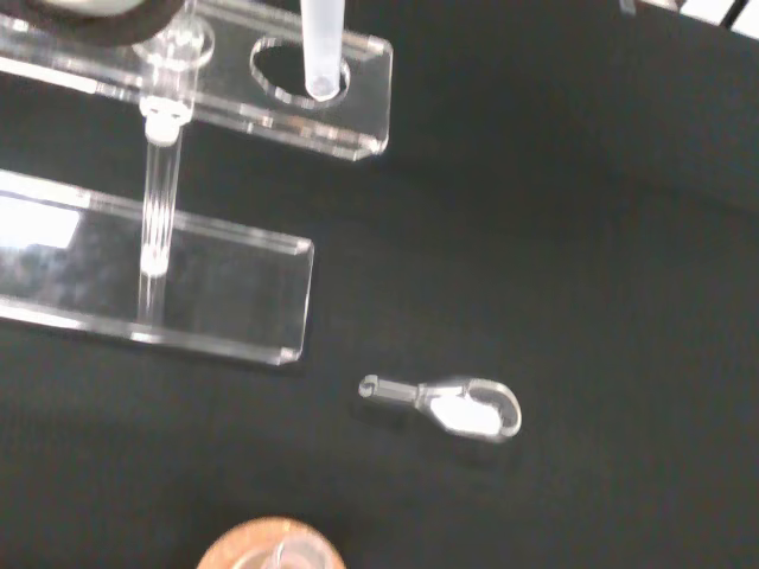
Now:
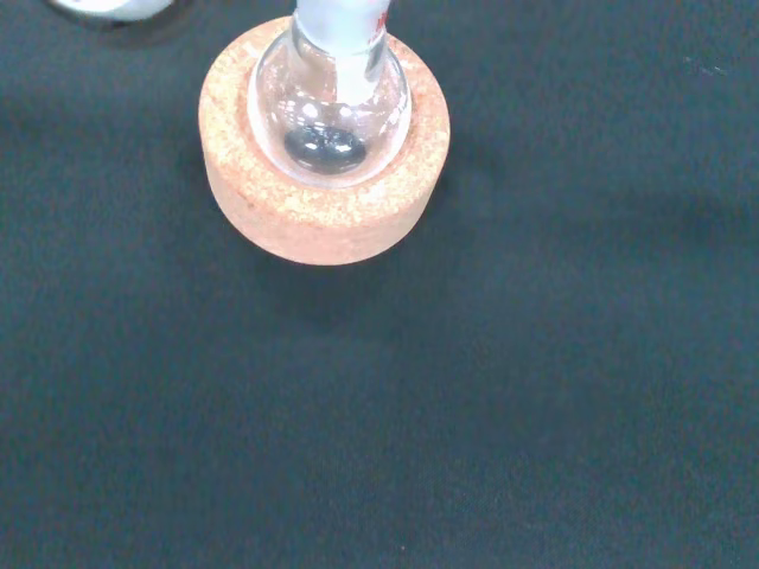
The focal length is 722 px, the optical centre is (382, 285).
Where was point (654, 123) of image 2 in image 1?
out of view
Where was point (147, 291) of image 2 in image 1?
out of view
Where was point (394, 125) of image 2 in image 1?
out of view
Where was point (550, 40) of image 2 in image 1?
[426, 516]
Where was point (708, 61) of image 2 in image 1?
[530, 535]
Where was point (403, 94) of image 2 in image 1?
out of view
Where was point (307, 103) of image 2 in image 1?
out of view
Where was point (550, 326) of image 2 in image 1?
out of view
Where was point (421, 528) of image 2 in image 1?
out of view
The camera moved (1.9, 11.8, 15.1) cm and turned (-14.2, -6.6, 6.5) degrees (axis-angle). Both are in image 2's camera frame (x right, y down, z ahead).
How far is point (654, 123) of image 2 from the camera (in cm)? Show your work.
Same point in image 1: out of view, so can't triangulate
Estimated depth: about 28.0 cm
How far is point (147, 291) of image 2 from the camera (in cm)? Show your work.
Same point in image 1: out of view, so can't triangulate
Estimated depth: about 22.6 cm
